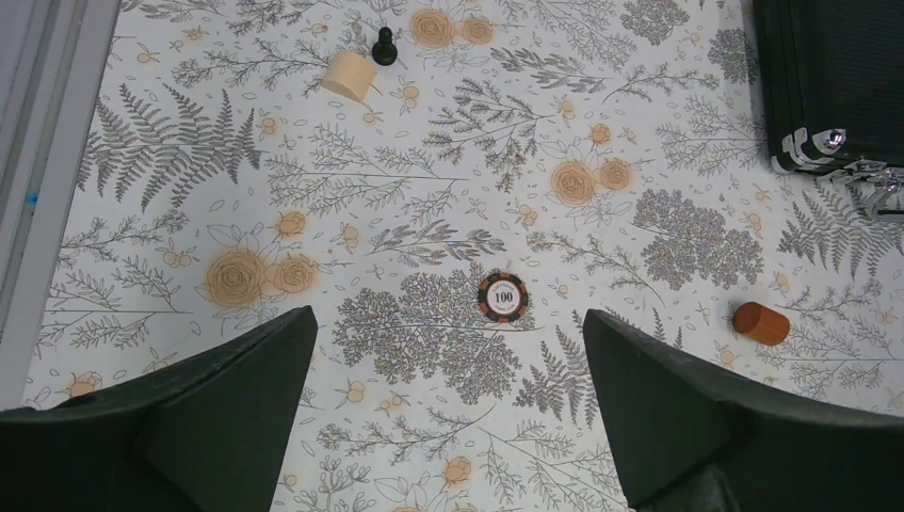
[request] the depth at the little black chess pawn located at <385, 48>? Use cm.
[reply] approx. 37.1 centimeters
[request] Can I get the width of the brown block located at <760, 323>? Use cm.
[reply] approx. 2.8 centimeters
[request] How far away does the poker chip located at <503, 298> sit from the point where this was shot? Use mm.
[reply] approx. 360 millimeters
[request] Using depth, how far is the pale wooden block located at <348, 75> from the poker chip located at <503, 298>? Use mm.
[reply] approx. 215 millimeters
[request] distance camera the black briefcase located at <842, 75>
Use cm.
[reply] approx. 38.2 centimeters
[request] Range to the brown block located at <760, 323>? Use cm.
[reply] approx. 36.8 centimeters
